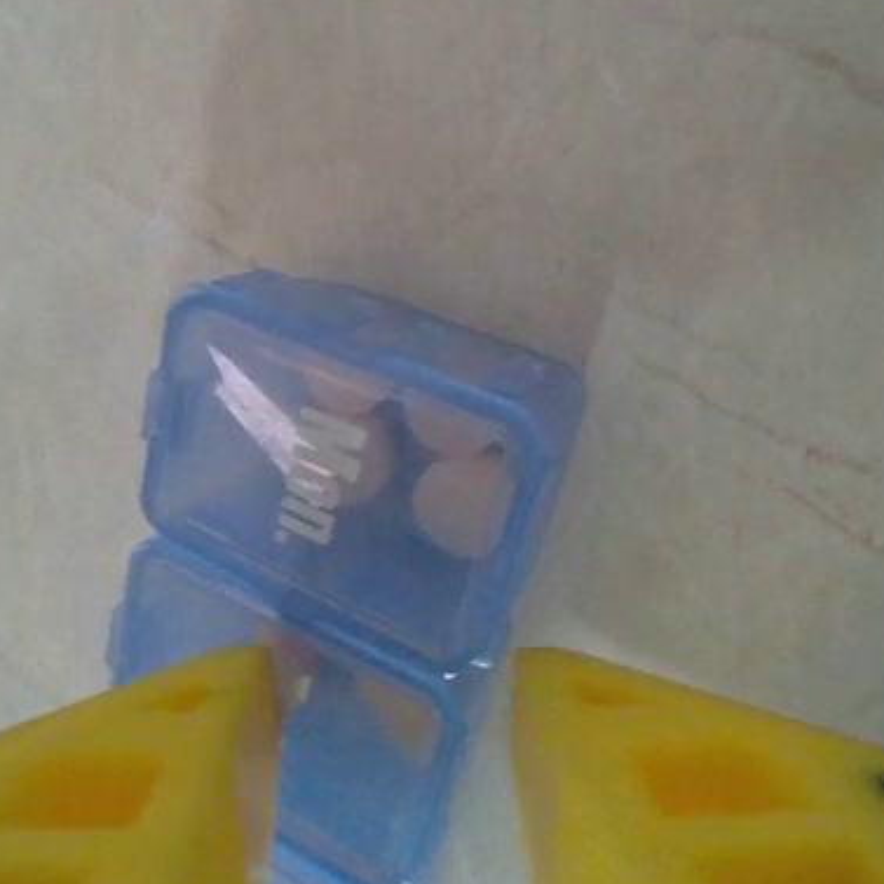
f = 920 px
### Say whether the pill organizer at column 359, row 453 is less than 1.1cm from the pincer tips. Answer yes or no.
no

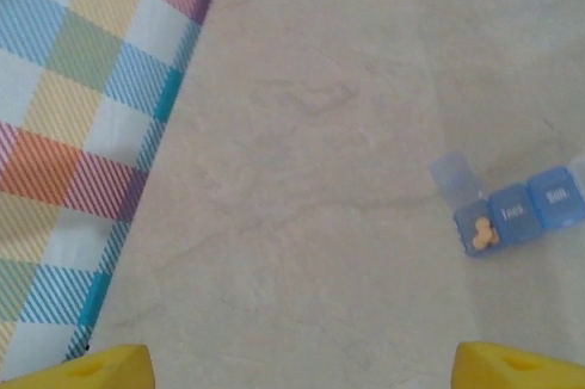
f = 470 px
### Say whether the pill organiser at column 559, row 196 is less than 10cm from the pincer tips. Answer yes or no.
no

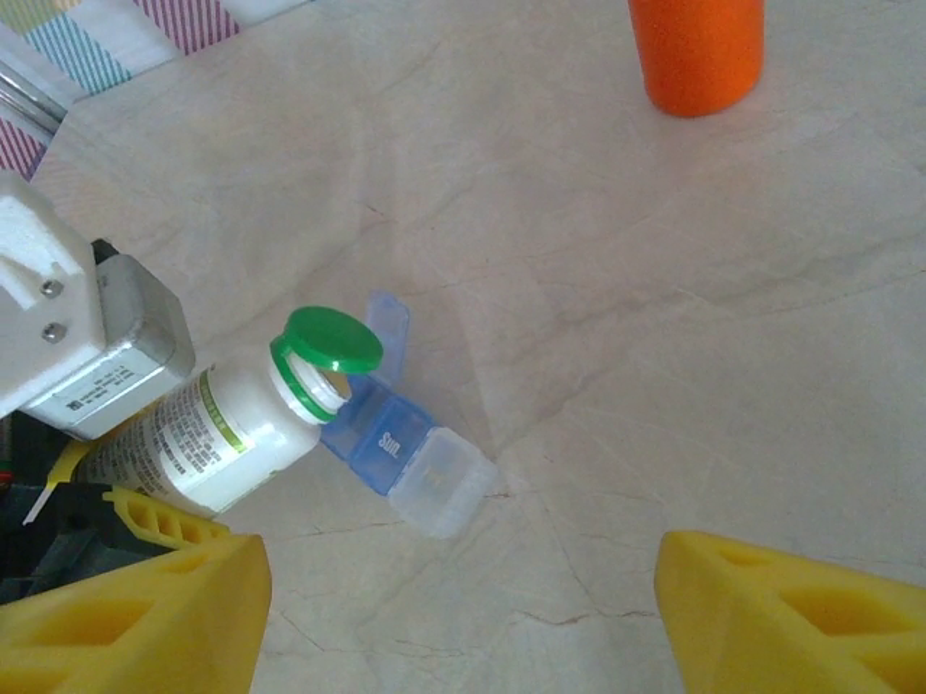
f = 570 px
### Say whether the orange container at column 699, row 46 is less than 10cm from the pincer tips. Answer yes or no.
no

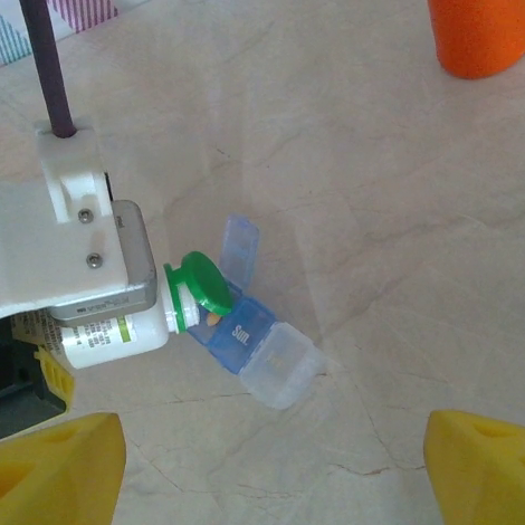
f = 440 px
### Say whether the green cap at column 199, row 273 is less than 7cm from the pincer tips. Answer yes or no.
no

